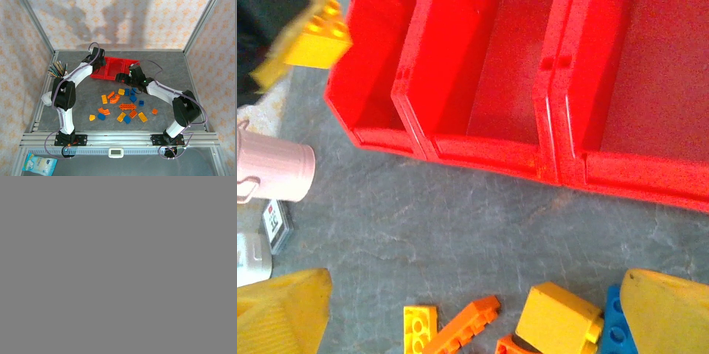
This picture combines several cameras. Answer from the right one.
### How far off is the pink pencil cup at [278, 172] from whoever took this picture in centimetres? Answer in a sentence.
That's 39.4cm.

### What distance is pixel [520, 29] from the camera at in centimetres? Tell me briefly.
Maybe 25.9cm.

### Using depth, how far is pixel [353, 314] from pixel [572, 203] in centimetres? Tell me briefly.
Looks like 27.3cm.

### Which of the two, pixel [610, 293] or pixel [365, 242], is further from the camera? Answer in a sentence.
My answer is pixel [365, 242].

